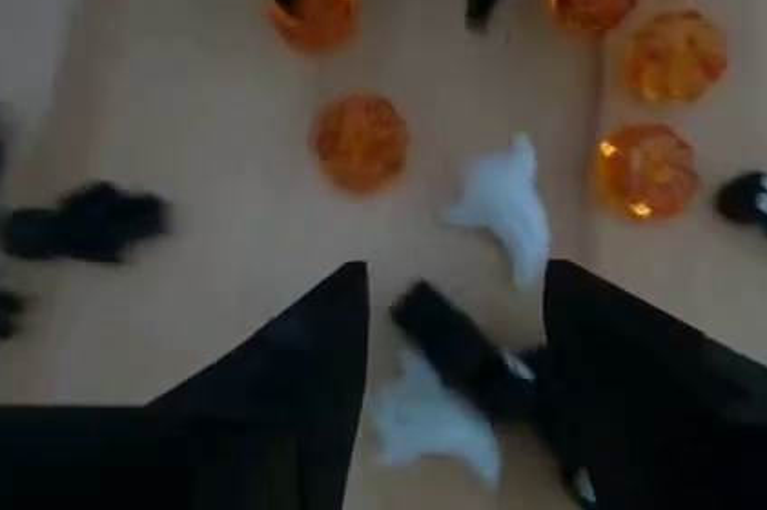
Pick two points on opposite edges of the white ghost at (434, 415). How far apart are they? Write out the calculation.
Actual size ≈ 2.6 cm
Edges: (375, 403), (491, 427)
Size in the image = √((491 − 375)² + (427 − 403)²) = 118 px
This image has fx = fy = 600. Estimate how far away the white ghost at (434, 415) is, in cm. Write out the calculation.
Distance from the camera = focal length × actual size ÷ size in the image = 600 × 2.6 ÷ 118 = 13.2 cm
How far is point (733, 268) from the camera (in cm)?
14.4
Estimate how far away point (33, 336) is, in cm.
13.5
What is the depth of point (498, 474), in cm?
13.1
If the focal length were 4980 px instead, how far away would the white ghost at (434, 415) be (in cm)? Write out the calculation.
Distance from the camera = focal length × actual size ÷ size in the image = 4980 × 2.6 ÷ 118 = 109.7 cm
